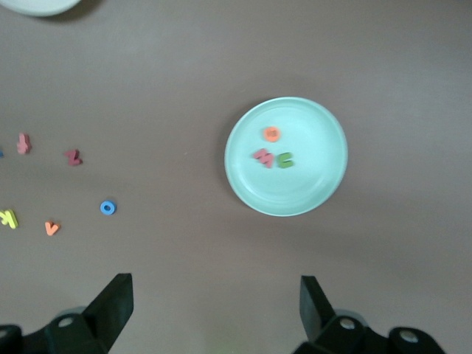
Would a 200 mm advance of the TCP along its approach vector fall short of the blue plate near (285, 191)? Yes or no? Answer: yes
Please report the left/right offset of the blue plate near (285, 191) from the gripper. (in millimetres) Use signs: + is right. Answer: +98
